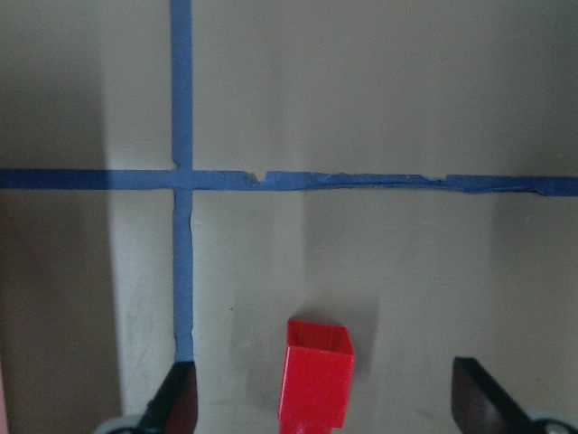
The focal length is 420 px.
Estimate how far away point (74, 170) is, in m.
0.206
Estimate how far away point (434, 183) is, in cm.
20.6
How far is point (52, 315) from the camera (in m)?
0.216
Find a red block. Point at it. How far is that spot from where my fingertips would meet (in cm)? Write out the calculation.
Where the fingertips would meet: pixel (321, 368), depth: about 16.0 cm
Red block: pixel (318, 372), depth: about 18.8 cm
Ahead = object depth - fingertip depth = 18.8 - 16.0 = 2.8 cm
Right of the fingertips: about 0.1 cm
Down from the fingertips: about 1.2 cm
Distance = sqrt(ahead^2 + right^2 + down^2) = sqrt(2.8^2 + 0.1^2 + 1.2^2) = 3.0 cm
